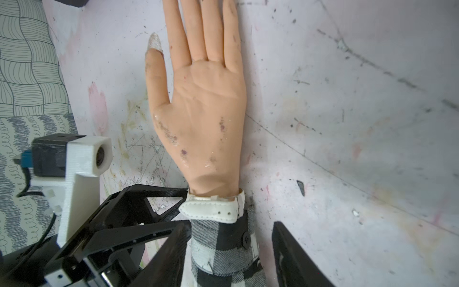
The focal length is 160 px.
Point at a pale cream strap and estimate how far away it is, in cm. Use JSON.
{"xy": [215, 208], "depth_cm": 12.7}
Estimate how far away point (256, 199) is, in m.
0.155
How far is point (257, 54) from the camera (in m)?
0.128
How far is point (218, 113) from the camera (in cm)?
12.7
